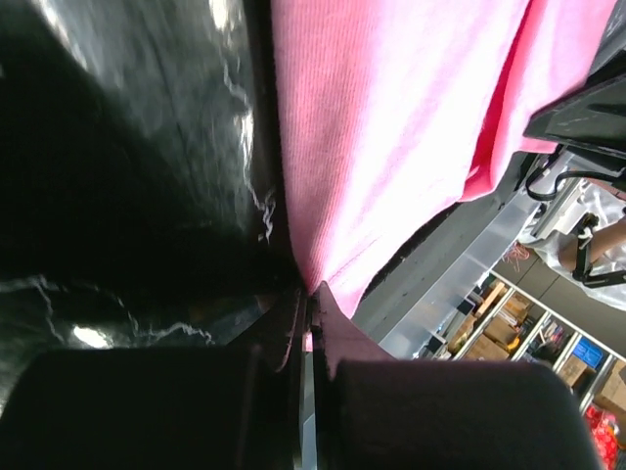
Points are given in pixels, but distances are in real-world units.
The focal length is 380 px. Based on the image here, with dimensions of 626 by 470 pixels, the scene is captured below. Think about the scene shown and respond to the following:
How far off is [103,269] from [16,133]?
0.033 meters

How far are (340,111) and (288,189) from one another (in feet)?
0.084

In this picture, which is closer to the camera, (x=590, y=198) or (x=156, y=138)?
(x=156, y=138)

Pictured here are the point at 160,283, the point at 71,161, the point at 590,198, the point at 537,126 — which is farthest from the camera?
the point at 590,198

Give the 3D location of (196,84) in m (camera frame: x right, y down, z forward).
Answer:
(-0.022, -0.029, 0.070)

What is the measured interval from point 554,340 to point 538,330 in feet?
0.502

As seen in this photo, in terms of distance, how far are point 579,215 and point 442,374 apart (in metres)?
1.547

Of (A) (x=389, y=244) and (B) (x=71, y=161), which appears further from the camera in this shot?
(A) (x=389, y=244)

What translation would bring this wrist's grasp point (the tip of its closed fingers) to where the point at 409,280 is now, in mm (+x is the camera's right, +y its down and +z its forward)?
(74, 12, 140)

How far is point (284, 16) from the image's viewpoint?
0.239 ft

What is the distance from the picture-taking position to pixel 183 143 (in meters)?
0.076

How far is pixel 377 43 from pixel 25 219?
0.083m

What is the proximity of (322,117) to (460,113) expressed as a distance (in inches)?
3.79

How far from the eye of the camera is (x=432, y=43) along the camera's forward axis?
4.63 inches

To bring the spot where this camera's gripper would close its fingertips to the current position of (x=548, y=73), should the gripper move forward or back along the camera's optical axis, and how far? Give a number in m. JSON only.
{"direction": "forward", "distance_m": 0.057}

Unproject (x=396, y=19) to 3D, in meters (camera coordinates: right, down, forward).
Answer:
(0.021, -0.056, 0.096)

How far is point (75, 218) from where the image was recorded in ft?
0.223

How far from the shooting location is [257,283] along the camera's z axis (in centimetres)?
13.0

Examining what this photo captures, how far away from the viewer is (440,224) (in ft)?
0.871

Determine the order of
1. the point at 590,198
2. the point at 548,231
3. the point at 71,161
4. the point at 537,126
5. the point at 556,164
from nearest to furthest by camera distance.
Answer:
the point at 71,161
the point at 537,126
the point at 556,164
the point at 590,198
the point at 548,231

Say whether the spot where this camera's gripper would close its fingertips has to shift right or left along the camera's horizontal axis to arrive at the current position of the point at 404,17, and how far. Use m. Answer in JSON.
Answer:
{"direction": "right", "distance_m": 0.025}

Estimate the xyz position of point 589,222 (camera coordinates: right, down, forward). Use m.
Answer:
(0.937, -0.054, 1.285)

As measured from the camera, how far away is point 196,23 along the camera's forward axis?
0.064 m

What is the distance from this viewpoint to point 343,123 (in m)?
0.098

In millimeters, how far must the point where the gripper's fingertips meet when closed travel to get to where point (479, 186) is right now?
136

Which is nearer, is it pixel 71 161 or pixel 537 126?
pixel 71 161

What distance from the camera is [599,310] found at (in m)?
3.502
